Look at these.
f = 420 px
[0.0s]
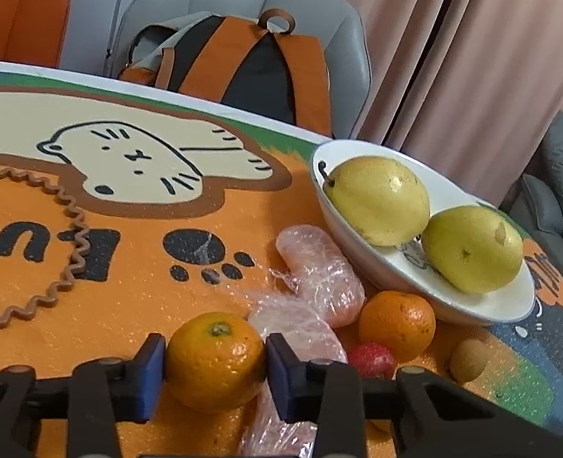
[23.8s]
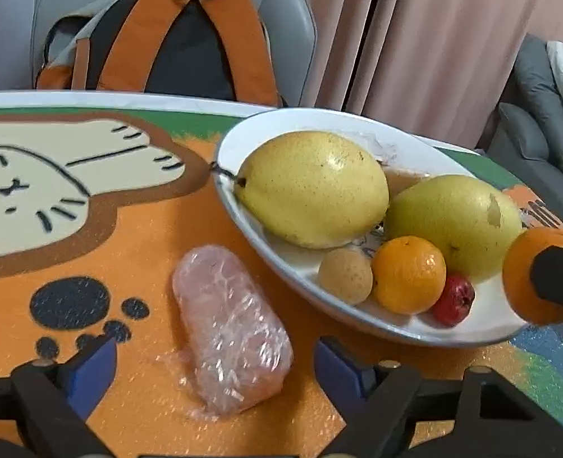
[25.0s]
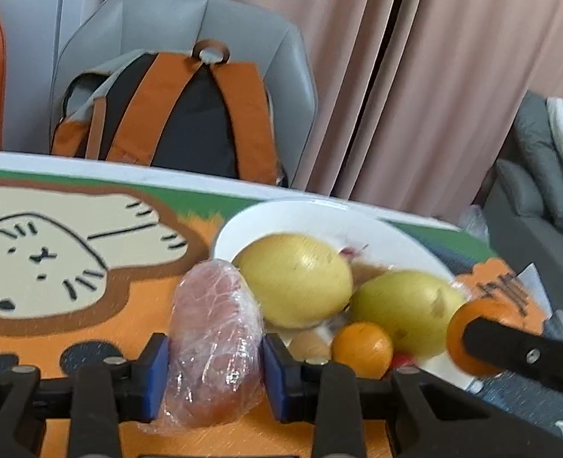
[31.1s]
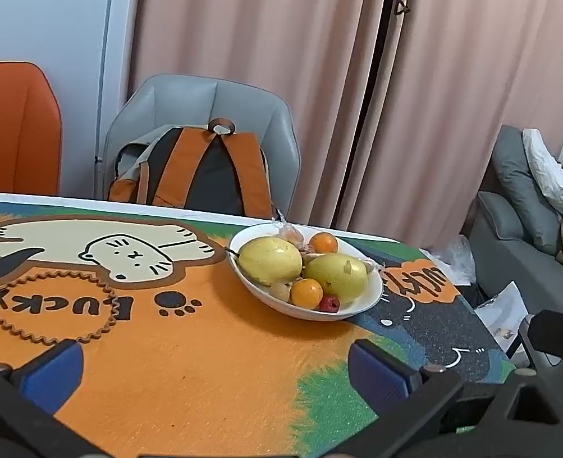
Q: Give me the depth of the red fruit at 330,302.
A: 48.9 cm
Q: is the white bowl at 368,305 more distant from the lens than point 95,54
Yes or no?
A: no
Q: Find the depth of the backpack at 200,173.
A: 89.1 cm
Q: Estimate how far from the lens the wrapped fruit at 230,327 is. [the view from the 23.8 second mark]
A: 15.7 cm
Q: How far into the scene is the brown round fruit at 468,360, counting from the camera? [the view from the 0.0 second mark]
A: 22.2 cm
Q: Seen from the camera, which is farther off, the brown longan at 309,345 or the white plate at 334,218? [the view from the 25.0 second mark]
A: the white plate
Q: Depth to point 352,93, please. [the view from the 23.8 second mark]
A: 155.9 cm
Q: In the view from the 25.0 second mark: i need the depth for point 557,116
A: 173.9 cm
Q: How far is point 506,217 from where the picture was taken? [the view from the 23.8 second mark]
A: 20.2 cm
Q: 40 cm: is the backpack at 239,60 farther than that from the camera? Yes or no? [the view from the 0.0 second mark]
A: yes
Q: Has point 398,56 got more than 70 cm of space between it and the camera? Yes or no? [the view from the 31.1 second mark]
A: yes
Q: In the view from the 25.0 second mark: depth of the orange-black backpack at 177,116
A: 60.6 cm
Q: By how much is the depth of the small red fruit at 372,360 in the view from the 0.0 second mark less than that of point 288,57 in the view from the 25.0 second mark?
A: 52.4 cm
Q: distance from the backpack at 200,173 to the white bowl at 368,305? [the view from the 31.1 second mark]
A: 53.3 cm
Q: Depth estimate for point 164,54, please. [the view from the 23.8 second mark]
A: 53.1 cm
